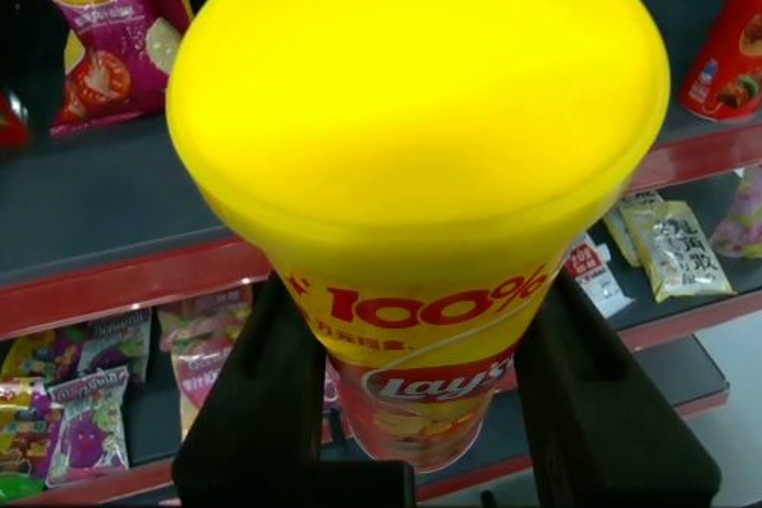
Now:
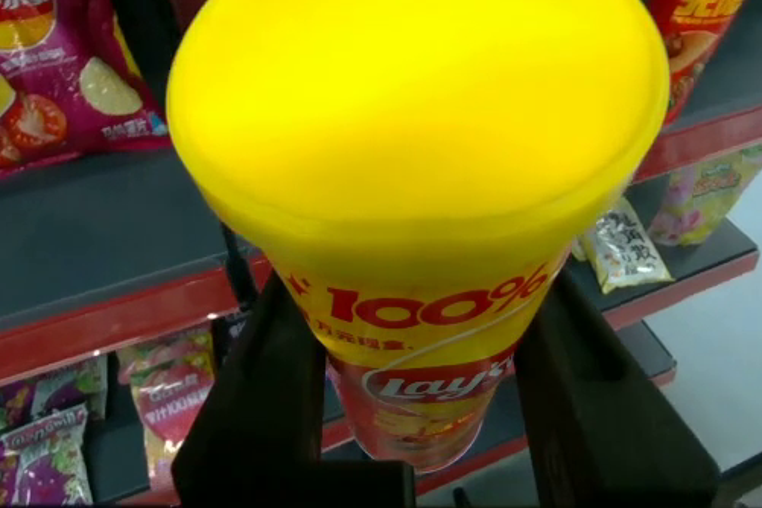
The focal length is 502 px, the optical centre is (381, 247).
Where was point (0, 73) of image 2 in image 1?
[73, 29]
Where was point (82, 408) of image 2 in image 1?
[124, 370]
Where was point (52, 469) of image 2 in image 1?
[92, 425]
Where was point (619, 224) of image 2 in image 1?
[679, 230]
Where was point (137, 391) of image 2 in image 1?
[177, 358]
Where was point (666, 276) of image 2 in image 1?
[727, 288]
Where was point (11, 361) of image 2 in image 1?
[62, 304]
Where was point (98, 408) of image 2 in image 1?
[139, 371]
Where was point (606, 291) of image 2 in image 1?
[659, 299]
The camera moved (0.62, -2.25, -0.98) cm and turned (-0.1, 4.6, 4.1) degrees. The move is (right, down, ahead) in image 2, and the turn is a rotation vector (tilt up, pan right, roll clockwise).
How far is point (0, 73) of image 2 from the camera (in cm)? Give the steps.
Same point in image 1: (73, 29)
Lens distortion: small
With the camera's turn undone = (73, 29) rotated by (0.1, -4.6, -4.1) degrees = (-2, 41)
Parallax in y = 41 - 73 = -32 px
Pixels from centre = 41 - 247 = -206 px
Depth = (focal length × move down - pixels from centre × move ahead) / parallax = (502 × (-2.25) - (-206) × (-0.98)) / (-32) = (-1129.5 - 201.88) / (-32) = -1331.38 / (-32) = 41.6 cm
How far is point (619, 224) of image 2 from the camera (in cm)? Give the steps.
Same point in image 1: (679, 230)
Lens distortion: small
With the camera's turn undone = (679, 230) rotated by (0.1, -4.6, -4.1) degrees = (625, 211)
Parallax in y = 211 - 224 = -13 px
Pixels from centre = 211 - 247 = -36 px
Depth = (focal length × move down - pixels from centre × move ahead) / parallax = (502 × (-2.25) - (-36) × (-0.98)) / (-13) = (-1129.5 - 35.28) / (-13) = -1164.78 / (-13) = 89.6 cm
